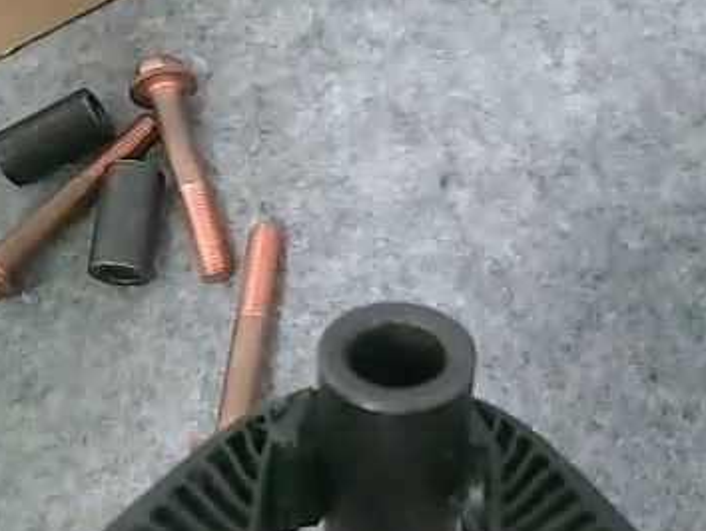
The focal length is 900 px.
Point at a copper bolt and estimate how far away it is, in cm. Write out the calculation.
Position in the image: (162, 82)
Opposite edges: (151, 58), (233, 266)
Apparent size = √((233 - 151)² + (266 - 58)²) = 224 px
Real size ≈ 7.1 cm
Distance from the camera = focal length · real size / apparent size = 900 · 7.1 / 224 = 28.5 cm
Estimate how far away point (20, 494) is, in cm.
25.6
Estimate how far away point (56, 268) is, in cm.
28.0
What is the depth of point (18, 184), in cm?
28.4
